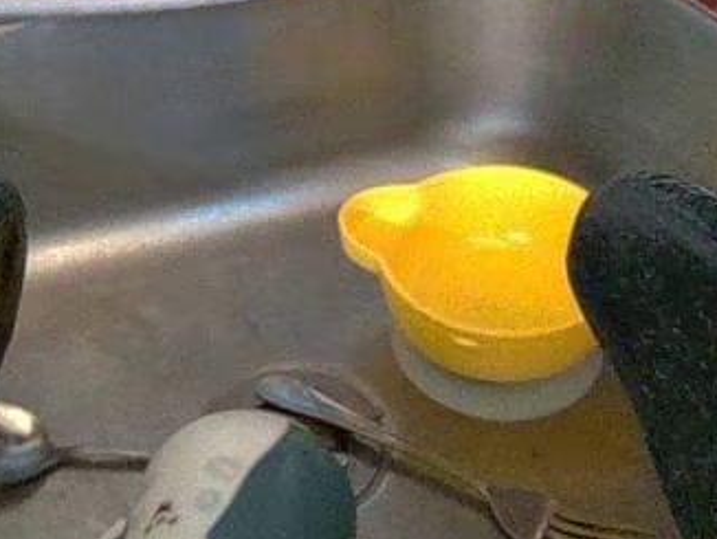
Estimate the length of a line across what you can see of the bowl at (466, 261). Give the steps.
True size ≈ 10.7 cm
Endpoints: (459, 170), (478, 404)
Size in the image = √((478 - 459)² + (404 - 170)²) = 235 px
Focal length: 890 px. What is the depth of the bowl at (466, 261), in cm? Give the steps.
Distance from the camera = focal length × true size / size in the image = 890 × 10.7 / 235 = 40.5 cm
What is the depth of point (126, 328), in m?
0.440
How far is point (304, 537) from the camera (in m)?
0.277
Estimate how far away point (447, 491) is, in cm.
35.8
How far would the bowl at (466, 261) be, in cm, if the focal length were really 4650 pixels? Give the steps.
Distance from the camera = focal length × true size / size in the image = 4650 × 10.7 / 235 = 211.7 cm
